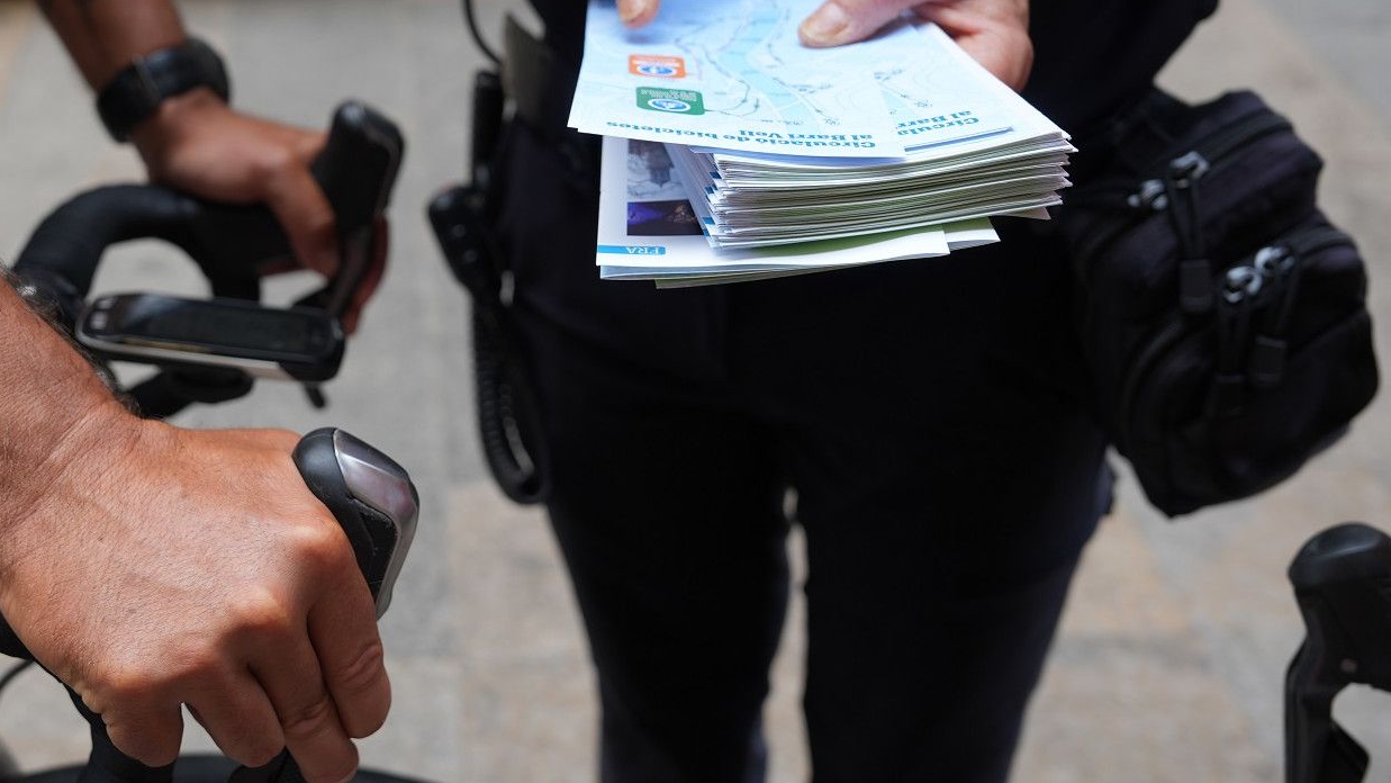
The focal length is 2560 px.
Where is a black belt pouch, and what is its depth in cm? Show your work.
Location: (1213, 297)
Edges: (1167, 93), (1246, 495)
Size in pixels = sqrt((1246 - 1167)^2 + (495 - 93)^2) = 410 px
True size: about 16.5 cm
Depth = focal length * true size / size in pixels = 2560 * 16.5 / 410 = 103.0 cm
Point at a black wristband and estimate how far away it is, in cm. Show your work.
Location: (157, 84)
Edges: (100, 113), (219, 55)
Size in pixels = sqrt((219 - 100)^2 + (113 - 55)^2) = 132 px
True size: about 6.2 cm
Depth = focal length * true size / size in pixels = 2560 * 6.2 / 132 = 120.2 cm
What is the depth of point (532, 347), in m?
1.235
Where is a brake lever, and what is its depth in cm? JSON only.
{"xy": [379, 557], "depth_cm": 79.4}
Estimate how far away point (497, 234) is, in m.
1.231
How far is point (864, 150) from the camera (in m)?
0.866
